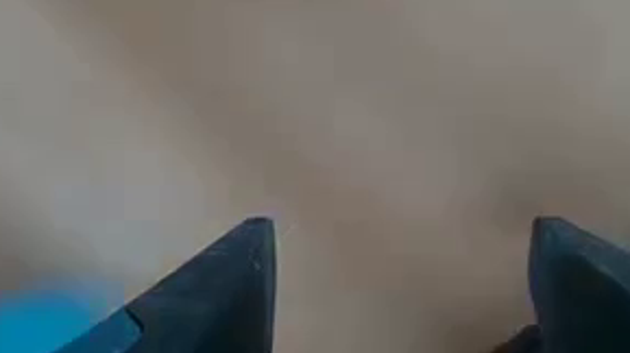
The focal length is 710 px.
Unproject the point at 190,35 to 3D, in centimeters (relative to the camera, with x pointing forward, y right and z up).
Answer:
(19.1, -3.3, 3.8)

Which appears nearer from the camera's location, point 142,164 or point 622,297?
point 622,297

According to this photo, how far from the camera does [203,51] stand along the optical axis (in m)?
0.193

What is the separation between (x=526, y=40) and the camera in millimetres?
191

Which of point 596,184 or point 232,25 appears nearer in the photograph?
point 232,25

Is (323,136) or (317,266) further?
(317,266)

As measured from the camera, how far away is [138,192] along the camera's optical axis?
8.46 inches

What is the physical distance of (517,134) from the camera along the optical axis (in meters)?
0.205

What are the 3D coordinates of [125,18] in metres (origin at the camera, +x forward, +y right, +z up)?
(0.189, -0.050, 0.042)

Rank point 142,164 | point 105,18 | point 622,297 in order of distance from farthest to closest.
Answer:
1. point 142,164
2. point 105,18
3. point 622,297

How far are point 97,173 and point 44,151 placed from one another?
1.6cm

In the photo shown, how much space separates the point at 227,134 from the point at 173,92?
0.019 m

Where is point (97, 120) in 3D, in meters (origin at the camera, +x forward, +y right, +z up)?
(0.203, -0.062, 0.016)

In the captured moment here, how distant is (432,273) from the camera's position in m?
0.230

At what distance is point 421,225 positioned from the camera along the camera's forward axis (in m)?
0.220

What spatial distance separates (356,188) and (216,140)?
0.044 meters

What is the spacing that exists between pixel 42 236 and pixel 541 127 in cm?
15.4

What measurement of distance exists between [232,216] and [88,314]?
61mm

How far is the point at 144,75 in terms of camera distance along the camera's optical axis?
0.197 m

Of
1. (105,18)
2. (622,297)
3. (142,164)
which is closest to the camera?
(622,297)

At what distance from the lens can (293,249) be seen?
0.225 meters

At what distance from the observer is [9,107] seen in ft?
0.661

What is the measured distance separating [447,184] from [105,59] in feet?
0.345
